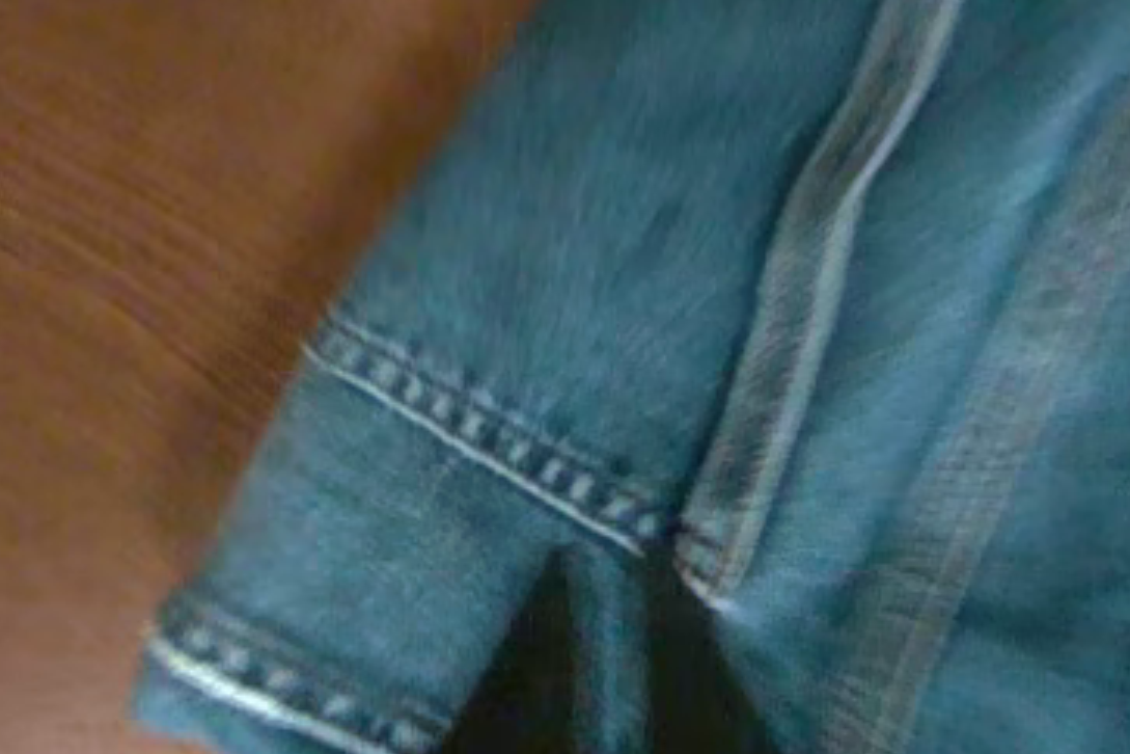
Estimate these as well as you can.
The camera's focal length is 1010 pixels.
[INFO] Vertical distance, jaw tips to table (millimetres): 148
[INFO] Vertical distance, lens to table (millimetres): 248
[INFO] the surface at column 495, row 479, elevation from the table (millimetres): 39
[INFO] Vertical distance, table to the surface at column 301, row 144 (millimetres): 0
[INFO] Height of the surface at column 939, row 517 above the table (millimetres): 50
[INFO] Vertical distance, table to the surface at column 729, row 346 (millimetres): 47
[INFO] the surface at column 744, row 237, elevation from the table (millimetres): 48
